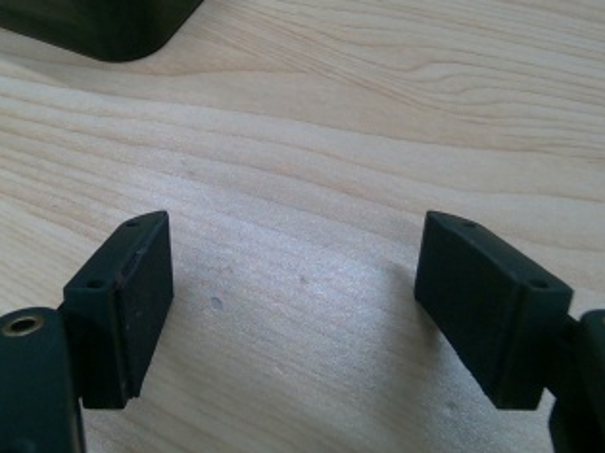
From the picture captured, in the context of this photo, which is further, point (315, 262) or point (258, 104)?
point (258, 104)

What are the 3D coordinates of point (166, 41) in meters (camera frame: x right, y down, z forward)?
(-0.049, -0.067, 0.145)

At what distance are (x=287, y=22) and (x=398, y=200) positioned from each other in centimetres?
8.4

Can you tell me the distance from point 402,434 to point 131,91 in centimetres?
12.7

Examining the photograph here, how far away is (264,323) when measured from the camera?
0.101m

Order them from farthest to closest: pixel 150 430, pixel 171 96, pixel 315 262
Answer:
pixel 171 96
pixel 315 262
pixel 150 430

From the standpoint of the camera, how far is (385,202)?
0.121 metres

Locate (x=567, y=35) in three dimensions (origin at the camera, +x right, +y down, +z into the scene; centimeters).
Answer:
(9.6, -7.0, 16.2)

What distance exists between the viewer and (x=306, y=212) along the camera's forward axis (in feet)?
0.385

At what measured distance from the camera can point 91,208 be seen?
11.2cm

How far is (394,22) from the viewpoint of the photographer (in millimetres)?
160

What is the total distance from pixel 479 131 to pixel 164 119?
9.9 centimetres

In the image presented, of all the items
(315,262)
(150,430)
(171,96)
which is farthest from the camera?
(171,96)

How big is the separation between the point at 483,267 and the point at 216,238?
6.6 cm

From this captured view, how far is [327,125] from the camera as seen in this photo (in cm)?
13.3

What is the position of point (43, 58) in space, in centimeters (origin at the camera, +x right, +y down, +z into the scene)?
(-9.2, -6.0, 13.9)

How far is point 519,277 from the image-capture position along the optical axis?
0.213 ft

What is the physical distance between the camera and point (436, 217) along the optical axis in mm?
87

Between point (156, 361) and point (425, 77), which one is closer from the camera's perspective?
point (156, 361)

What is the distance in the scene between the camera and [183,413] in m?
0.090

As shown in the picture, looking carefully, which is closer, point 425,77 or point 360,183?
point 360,183

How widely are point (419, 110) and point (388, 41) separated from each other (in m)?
0.034

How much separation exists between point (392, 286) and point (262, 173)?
4.8 cm
